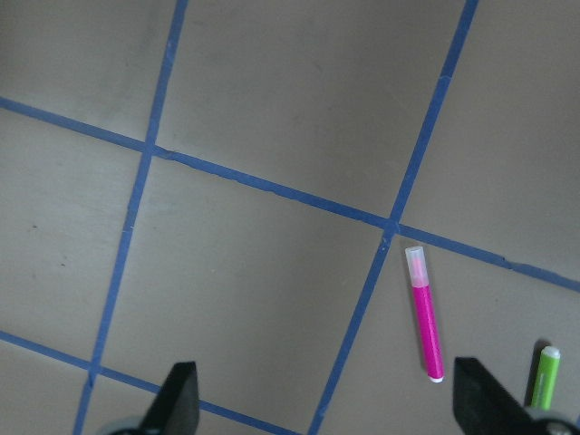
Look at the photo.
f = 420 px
Query: Forward distance along the tool axis, fingertips to the pen at (x=415, y=257)?
Result: about 0.227 meters
Query: Which way, and how far, should the hand shift sideways to be centered on the pen at (x=415, y=257)?
Result: right by 0.100 meters
